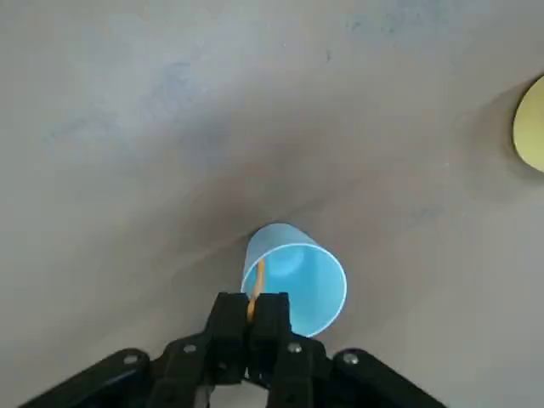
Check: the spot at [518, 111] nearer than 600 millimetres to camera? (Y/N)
Y
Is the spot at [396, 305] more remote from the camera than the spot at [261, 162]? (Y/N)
Y
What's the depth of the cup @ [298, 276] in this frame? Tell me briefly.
Close to 304 millimetres.
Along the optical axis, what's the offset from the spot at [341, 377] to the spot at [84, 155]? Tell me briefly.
161 millimetres behind.
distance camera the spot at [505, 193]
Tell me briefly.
341 millimetres, roughly.
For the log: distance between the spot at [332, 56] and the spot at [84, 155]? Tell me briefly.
About 214 millimetres, straight-line.
